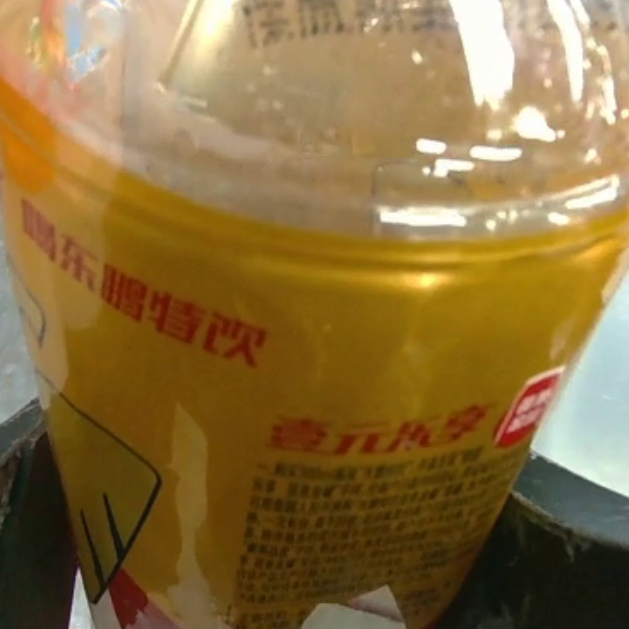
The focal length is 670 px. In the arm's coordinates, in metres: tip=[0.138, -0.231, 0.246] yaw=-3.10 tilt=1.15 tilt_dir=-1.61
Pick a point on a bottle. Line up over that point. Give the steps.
Bottle: at (331, 311)
Where the gripper would land: (246, 385)
Error right in the picture ≈ -0.007 m, after correcting for the viewing angle (in raw pixels, the point is right of the landing spot)
Error up in the picture ≈ -0.008 m, after correcting for the viewing angle (in raw pixels, the point is above the landing spot)
Picture right, in the arm's axes = (cos(yaw), sin(yaw)) = (cos(-3.10), sin(-3.10)) = (-0.999, -0.042)
Picture up, in the arm's axes = (-sin(yaw), cos(yaw)) = (0.042, -0.999)
Move = error right × picture right + error up × picture up = -0.007 × (-0.999, -0.042) + (-0.008) × (0.042, -0.999) = (0.007, 0.008) m
New position = tip + move = (0.138, -0.231) + (0.007, 0.008) = (0.145, -0.223) m
Length of the move = √(0.007² + 0.008²) = 0.011 m
Lined up before moving (within 0.02 m)? 0.011 < 0.02, so yes
